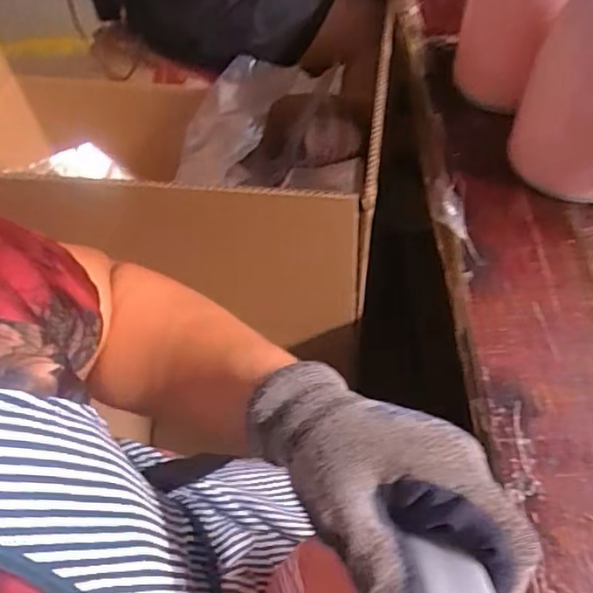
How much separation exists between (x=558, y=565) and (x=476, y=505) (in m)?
0.257

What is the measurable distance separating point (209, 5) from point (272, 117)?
332 millimetres

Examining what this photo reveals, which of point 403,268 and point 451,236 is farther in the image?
point 403,268

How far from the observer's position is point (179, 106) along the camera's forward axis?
1.041 metres

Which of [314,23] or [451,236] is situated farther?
[314,23]

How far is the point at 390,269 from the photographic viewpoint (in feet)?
5.001

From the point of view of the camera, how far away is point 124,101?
1096 mm

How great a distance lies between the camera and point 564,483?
0.423 meters

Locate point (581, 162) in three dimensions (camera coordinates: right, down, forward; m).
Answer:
(0.283, -0.132, 0.548)

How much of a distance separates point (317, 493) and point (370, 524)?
0.094 ft

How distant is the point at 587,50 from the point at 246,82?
1.826 feet

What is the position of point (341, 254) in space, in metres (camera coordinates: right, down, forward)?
(0.046, -0.041, 0.547)

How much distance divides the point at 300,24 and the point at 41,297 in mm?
974

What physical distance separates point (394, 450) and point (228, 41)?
1061 mm

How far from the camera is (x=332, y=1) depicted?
1032 millimetres

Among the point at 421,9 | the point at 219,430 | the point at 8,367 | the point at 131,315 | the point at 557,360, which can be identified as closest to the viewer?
the point at 8,367

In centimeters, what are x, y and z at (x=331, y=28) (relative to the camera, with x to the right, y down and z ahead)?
(7.4, -54.1, 113.6)

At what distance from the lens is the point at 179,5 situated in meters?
1.098

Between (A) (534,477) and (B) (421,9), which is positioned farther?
(B) (421,9)

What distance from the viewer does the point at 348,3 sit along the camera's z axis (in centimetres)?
108.8

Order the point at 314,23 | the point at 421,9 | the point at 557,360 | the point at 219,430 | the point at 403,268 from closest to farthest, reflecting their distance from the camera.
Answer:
the point at 219,430
the point at 557,360
the point at 421,9
the point at 314,23
the point at 403,268

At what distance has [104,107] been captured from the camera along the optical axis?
112.0 cm

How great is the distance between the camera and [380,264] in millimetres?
1519
